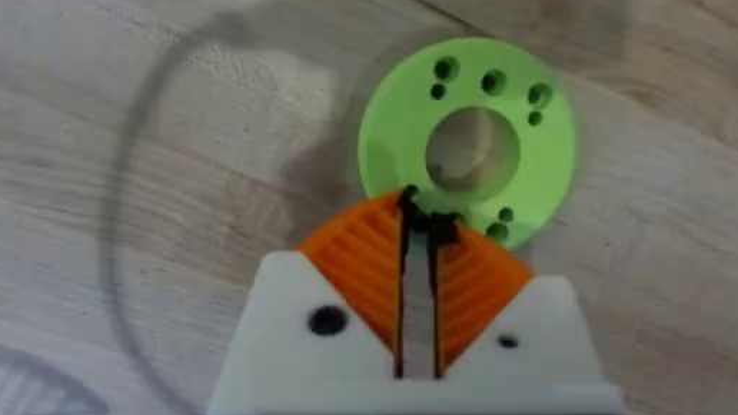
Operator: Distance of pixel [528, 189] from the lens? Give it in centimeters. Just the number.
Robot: 21.7
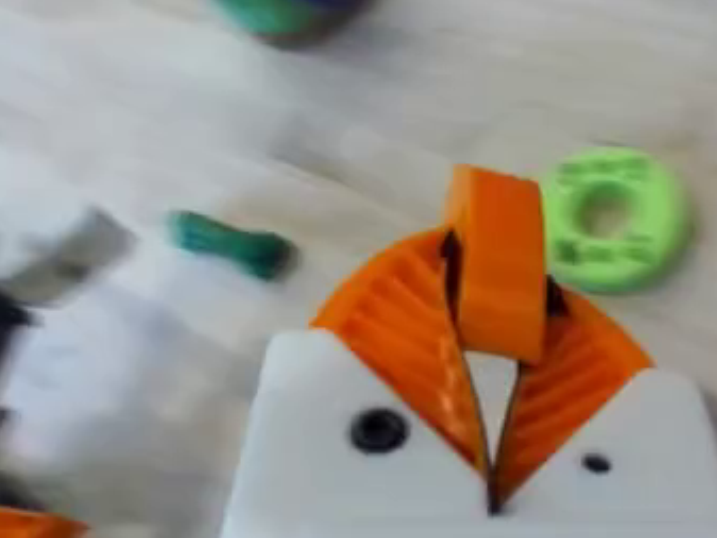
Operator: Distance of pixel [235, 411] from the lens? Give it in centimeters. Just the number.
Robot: 51.3
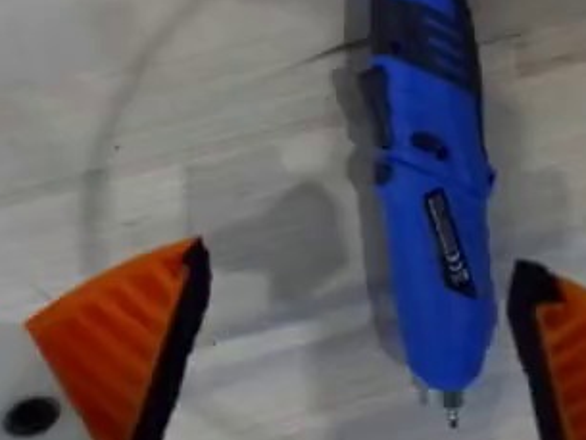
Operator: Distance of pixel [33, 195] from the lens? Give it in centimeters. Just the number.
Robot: 32.5
